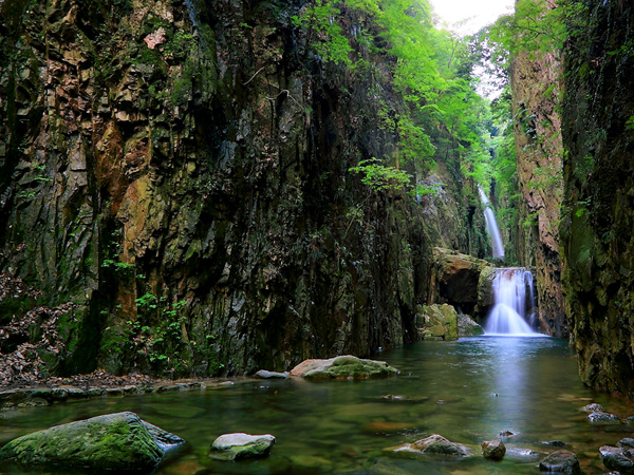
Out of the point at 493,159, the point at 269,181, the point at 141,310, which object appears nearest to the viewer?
the point at 141,310

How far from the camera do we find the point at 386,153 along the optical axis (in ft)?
61.1

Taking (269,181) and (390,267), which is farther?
(390,267)

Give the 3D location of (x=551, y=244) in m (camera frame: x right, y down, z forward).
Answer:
(9.85, 0.28, 20.50)

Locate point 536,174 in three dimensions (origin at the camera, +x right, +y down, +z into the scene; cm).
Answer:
(855, -246, 1901)

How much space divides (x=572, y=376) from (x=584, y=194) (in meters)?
4.19

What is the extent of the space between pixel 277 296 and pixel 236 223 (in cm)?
189

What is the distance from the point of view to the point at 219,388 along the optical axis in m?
8.33

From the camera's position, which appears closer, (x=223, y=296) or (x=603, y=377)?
(x=603, y=377)

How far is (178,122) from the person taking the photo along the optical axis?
9612 mm

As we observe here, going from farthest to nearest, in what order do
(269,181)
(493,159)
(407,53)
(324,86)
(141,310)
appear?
1. (493,159)
2. (407,53)
3. (324,86)
4. (269,181)
5. (141,310)

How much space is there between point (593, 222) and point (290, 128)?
24.0 feet

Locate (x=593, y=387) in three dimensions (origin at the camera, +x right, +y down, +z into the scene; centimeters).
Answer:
(453, 246, 797)

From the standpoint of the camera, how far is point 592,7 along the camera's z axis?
289 inches

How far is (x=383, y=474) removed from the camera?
394cm

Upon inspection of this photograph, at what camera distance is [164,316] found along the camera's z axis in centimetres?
914

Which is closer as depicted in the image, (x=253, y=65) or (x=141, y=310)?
(x=141, y=310)

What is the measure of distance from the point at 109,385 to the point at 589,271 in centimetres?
773

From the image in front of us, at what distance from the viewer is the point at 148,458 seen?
13.7 feet

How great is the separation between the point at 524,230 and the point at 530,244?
1682 mm

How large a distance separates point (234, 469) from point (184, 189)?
6.48 meters

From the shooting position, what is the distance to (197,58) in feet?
32.7

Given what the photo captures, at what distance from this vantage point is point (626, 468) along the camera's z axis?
151 inches
